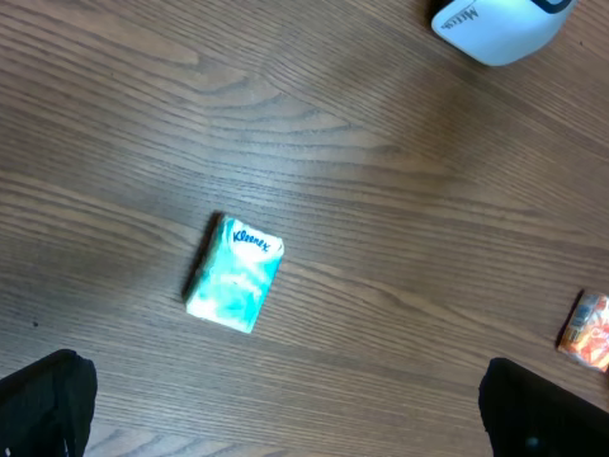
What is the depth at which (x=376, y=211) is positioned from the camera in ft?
1.21

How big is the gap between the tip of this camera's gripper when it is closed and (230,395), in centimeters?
26.6

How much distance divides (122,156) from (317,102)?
0.516ft

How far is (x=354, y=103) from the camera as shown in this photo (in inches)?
13.74

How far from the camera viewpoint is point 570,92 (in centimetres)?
44.3

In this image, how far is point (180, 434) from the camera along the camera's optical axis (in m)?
0.32

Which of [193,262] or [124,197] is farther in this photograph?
[193,262]

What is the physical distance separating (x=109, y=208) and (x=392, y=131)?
24.0 centimetres

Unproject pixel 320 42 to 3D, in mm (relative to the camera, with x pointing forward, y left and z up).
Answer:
(332, -12, 150)

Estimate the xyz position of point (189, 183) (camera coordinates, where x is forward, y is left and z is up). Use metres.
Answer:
(0.304, 0.086, 0.034)

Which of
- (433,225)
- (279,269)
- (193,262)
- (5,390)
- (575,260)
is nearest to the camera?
(5,390)

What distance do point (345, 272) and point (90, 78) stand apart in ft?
0.81

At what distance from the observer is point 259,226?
0.33m

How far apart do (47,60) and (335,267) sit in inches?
10.30

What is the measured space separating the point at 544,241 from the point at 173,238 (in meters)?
0.38

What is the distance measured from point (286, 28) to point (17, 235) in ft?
0.81

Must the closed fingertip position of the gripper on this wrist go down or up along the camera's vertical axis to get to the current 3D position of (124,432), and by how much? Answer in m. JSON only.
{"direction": "down", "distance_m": 0.122}

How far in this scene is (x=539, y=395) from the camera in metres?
0.08

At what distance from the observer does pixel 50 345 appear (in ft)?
0.92

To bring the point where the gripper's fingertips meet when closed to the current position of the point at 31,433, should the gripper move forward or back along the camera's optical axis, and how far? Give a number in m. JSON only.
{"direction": "back", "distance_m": 0.020}

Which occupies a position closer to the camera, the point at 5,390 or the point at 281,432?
the point at 5,390

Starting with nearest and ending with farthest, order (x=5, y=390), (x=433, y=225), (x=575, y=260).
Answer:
1. (x=5, y=390)
2. (x=433, y=225)
3. (x=575, y=260)

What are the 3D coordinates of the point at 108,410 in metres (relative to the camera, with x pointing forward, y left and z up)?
(0.299, 0.147, -0.136)

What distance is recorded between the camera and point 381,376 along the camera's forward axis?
38.8 centimetres

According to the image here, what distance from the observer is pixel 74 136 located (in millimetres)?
272

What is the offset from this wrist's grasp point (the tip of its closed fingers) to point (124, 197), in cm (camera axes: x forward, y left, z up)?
(19.3, 12.2, 5.6)

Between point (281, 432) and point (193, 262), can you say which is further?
point (281, 432)
